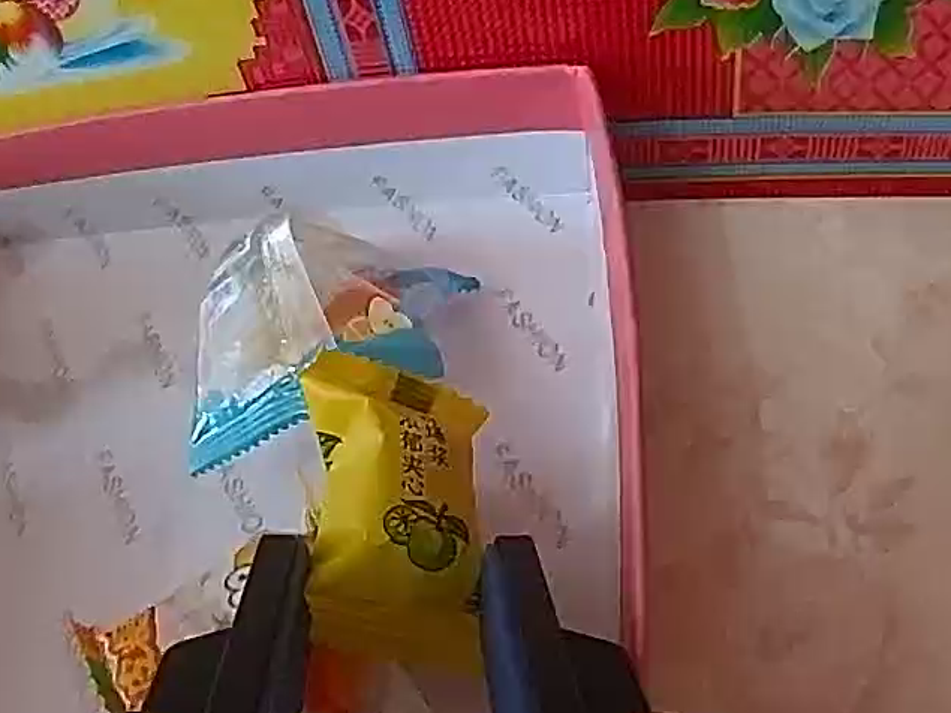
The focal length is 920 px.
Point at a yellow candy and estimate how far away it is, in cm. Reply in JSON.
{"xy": [396, 554], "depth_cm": 11.3}
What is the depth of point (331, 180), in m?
0.198
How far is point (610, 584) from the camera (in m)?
0.138
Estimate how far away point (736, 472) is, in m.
0.149
